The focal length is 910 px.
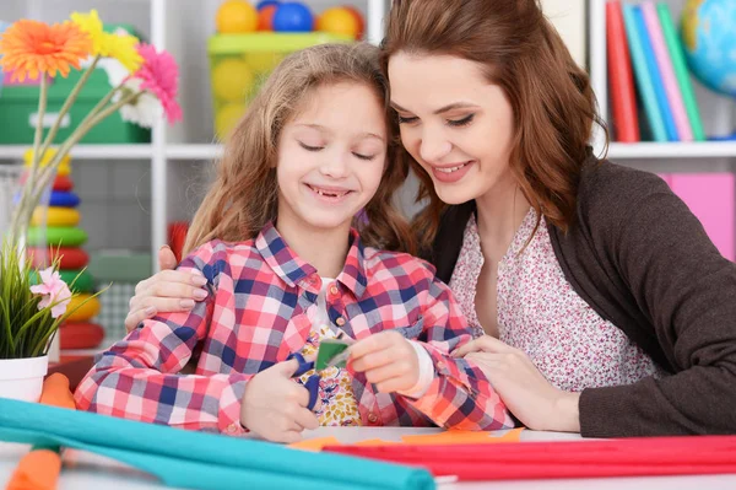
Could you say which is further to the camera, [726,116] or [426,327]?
[726,116]

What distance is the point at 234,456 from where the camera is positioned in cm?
80

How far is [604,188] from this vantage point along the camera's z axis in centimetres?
133

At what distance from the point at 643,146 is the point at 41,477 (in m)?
1.82

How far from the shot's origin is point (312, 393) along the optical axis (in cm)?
124

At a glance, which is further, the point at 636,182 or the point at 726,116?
the point at 726,116

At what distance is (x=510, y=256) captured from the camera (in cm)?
146

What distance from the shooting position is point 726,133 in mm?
2533

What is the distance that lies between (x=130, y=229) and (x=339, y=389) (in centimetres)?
167

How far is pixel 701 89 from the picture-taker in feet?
8.27

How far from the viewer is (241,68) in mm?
2387

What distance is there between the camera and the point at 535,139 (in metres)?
1.34

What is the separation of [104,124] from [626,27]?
4.54 feet

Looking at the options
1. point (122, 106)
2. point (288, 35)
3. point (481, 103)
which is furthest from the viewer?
point (288, 35)

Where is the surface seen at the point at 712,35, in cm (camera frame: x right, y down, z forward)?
(84, -51, 222)

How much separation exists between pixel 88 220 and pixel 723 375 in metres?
2.14

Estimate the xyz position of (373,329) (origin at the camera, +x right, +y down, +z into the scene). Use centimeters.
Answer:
(1, 12, 133)

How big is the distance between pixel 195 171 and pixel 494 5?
1.44 m

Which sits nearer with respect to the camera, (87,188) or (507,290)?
(507,290)

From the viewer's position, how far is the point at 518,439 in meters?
1.07

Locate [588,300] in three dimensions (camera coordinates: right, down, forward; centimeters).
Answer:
(33, 8, 136)

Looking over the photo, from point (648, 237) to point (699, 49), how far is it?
3.97ft

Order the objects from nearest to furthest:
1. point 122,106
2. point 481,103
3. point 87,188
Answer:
point 481,103
point 122,106
point 87,188
